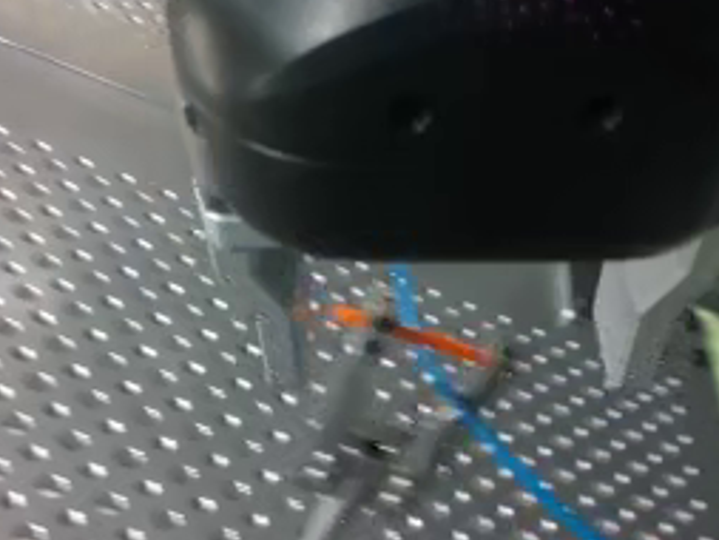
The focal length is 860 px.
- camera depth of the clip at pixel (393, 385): 38.5 cm.
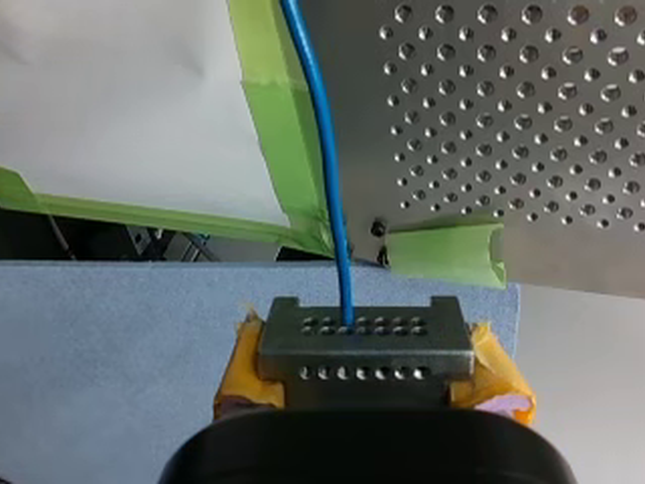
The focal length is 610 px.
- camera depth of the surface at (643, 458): 78.1 cm.
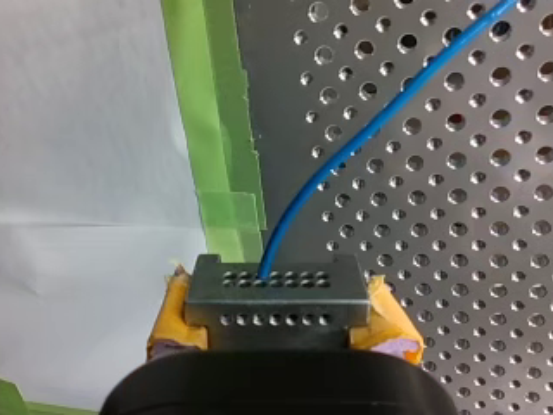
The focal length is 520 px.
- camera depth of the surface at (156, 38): 28.3 cm.
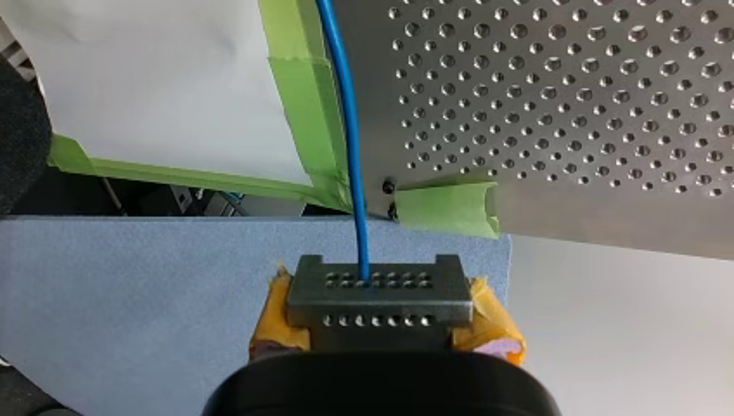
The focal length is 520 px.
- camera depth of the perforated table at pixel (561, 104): 32.1 cm.
